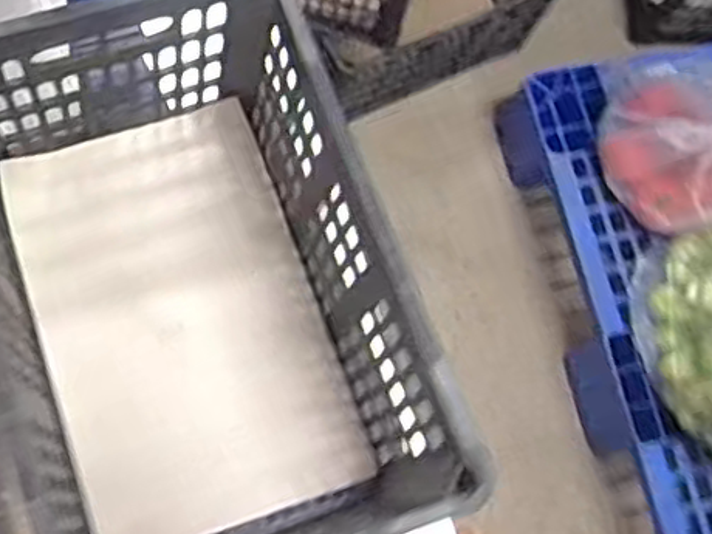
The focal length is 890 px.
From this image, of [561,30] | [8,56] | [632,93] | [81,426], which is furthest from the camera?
[561,30]

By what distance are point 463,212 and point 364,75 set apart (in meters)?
0.29

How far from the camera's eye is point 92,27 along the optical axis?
25.32 inches

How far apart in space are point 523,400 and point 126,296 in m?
0.87

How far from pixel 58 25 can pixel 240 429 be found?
372 mm

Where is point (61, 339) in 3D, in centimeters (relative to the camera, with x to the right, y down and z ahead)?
(-25.8, 6.4, 75.1)

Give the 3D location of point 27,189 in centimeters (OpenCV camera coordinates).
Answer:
(-29.9, -7.0, 77.1)

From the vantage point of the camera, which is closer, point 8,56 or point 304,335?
point 8,56

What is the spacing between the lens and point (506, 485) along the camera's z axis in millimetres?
1450

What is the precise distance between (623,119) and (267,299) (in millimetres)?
772

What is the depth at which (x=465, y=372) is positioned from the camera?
1.49 m

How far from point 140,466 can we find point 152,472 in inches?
0.47

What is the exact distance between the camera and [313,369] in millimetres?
791

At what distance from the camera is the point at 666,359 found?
131.8 centimetres

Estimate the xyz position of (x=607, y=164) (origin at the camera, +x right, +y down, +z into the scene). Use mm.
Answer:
(367, -154, 1395)

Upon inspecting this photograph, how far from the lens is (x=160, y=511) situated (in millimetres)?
736

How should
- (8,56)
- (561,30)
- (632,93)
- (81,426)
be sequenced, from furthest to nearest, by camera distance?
(561,30) > (632,93) > (81,426) > (8,56)

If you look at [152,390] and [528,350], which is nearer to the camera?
[152,390]

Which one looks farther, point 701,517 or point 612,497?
point 612,497

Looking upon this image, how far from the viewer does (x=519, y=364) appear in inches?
59.24

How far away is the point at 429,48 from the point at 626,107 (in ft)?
1.01

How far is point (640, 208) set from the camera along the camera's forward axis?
4.571 feet

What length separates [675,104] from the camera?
1337mm
